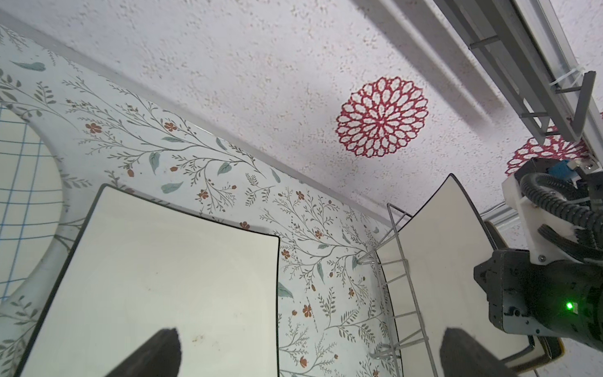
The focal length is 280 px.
* **true distance the spot at (320, 62) to the spot at (226, 40):** 140 mm
* **the spot at (269, 130) distance from viewpoint:** 518 mm
* **the spot at (335, 120) depth:** 509 mm
* **more remote of the spot at (35, 350) and the spot at (226, 40):** the spot at (226, 40)
* **measured depth of the spot at (318, 254):** 465 mm
* **the spot at (150, 303) range from camera:** 281 mm
* **measured depth of the spot at (320, 62):** 429 mm
